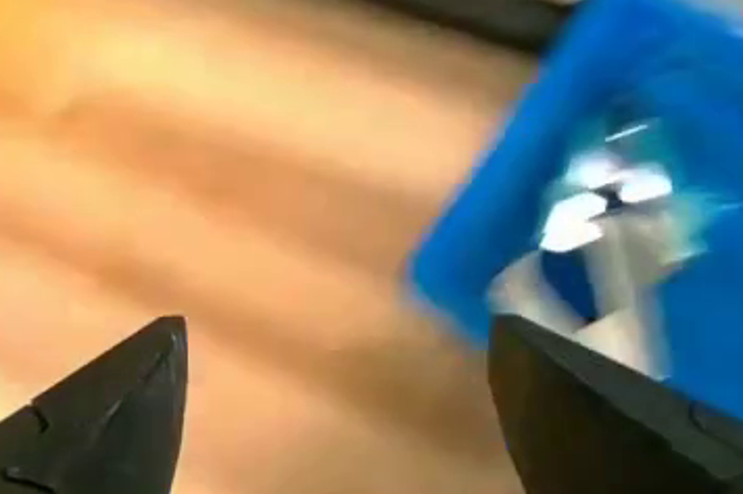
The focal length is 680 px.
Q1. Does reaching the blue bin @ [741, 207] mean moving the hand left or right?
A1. right

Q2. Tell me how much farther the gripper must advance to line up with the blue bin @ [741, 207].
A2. 4.4 in

